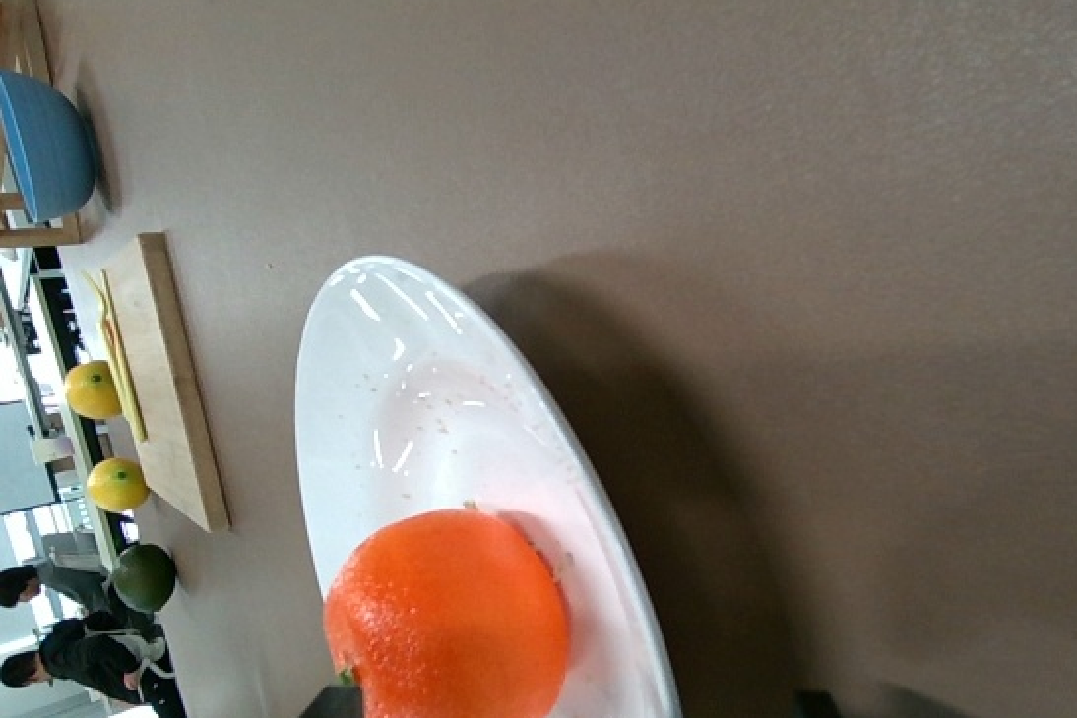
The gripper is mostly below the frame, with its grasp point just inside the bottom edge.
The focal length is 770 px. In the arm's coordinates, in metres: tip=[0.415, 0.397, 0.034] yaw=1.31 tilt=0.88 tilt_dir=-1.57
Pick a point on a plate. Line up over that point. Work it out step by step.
Plate: pixel (414, 382)
Spot straight below the gripper: (713, 640)
Error right in the picture ≈ -0.120 m
Error up in the picture ≈ 0.047 m
Picture right, in the arm's axes = (cos(yaw), sin(yaw)) = (cos(1.31), sin(1.31)) = (0.258, 0.966)
Picture up, in the arm's axes = (-sin(yaw), cos(yaw)) = (-0.966, 0.258)
Move = error right × picture right + error up × picture up = -0.120 × (0.258, 0.966) + 0.047 × (-0.966, 0.258) = (-0.076, -0.104) m
Target = tip + move = (0.415, 0.397) + (-0.076, -0.104) = (0.339, 0.293) m
Length of the move = √((-0.076)² + (-0.104)²) = 0.129 m
Lined up to begin with (within 0.02 m)? 0.129 ≥ 0.02, so no
